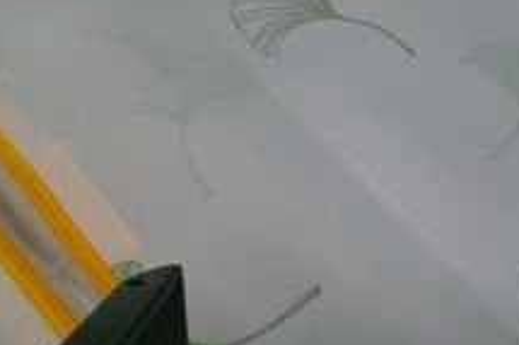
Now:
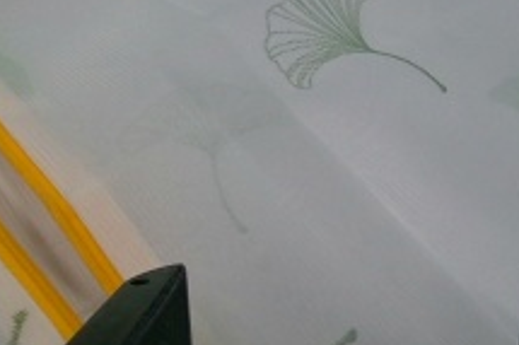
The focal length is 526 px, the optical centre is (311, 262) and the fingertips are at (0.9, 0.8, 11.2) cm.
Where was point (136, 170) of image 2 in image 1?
[102, 137]
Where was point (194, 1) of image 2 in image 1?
out of view
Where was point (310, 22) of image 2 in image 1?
out of view
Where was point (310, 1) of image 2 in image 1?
out of view
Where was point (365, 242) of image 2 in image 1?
[334, 204]
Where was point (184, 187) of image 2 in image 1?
[151, 154]
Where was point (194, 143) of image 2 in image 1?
[162, 112]
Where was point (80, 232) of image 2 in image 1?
[44, 196]
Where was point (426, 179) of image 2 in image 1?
[394, 142]
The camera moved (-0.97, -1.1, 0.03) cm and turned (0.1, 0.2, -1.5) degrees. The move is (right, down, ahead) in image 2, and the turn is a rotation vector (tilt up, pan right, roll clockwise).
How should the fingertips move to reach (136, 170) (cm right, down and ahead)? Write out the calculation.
Same point in image 1: (102, 137)
Lens distortion: small
Corrected for the turn = (102, 137) rotated by (-0.1, -0.2, 1.5) degrees = (103, 132)
Disparity in y = 132 - 170 = -38 px
Pixels from centre = 132 - 262 = -130 px
Depth = (focal length · move down - pixels from centre · move ahead) / disparity = (526 · (-1.1) - (-130) · 0.03) / (-38) = (-578.6 - (-3.9)) / (-38) = -574.7 / (-38) = 15.1 cm
Right of the camera = (x - centre x) · depth / focal length = (136 - 311) · 15.1 / 526 = -5.0 cm
Down from the camera = (y - centre y) · depth / focal length = (170 - 262) · 15.1 / 526 = -2.6 cm
Offset = (right, down, depth) - fingertips = (-5.0, -2.6, 15.1) - (0.9, 0.8, 11.2) = (-5.9, -3.4, 3.9) cm
Between the fingers? no
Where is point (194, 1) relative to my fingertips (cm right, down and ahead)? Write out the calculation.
Same point in image 1: out of view, so can't triangulate
Estimated depth ≈ 18.3 cm
Right of the camera = (x - centre x) · depth / focal length = (194 - 311) · 18.3 / 526 = -4.1 cm
Down from the camera = (y - centre y) · depth / focal length = (1 - 262) · 18.3 / 526 = -9.1 cm
Offset = (right, down, depth) - fingertips = (-4.1, -9.1, 18.3) - (0.9, 0.8, 11.2) = (-5.0, -9.9, 7.1) cm
Between the fingers? no
